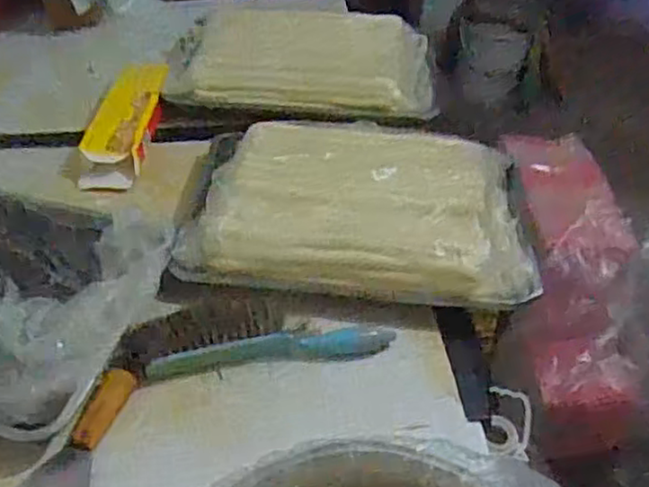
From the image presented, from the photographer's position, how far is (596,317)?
1430mm

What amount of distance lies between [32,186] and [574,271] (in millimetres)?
1070

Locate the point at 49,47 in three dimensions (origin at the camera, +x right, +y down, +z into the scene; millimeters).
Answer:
(-573, -410, 1403)

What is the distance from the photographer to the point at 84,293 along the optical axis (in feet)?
2.88

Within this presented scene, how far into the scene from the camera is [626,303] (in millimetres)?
1462

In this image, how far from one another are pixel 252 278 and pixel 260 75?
2.080 feet

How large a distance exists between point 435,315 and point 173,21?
3.451 ft

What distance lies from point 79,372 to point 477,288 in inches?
19.12

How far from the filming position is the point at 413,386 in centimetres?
81.7

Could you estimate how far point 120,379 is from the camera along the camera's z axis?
783 mm

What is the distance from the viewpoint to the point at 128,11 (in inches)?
61.77

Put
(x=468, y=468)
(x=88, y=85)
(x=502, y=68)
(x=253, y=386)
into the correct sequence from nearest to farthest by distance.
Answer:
(x=468, y=468)
(x=253, y=386)
(x=88, y=85)
(x=502, y=68)

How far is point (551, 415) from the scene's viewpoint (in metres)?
1.46

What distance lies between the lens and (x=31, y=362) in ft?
2.62

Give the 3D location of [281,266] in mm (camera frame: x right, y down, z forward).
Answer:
(-55, 30, 879)

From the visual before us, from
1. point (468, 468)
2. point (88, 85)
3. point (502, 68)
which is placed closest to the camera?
point (468, 468)

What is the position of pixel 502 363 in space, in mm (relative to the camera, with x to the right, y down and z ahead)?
(391, 265, 1517)

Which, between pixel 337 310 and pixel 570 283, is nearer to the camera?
pixel 337 310

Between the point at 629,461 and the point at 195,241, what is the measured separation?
1019 mm

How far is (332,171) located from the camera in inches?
37.68

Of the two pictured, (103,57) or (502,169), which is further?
(103,57)

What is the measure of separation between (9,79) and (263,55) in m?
0.51

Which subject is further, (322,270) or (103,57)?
(103,57)
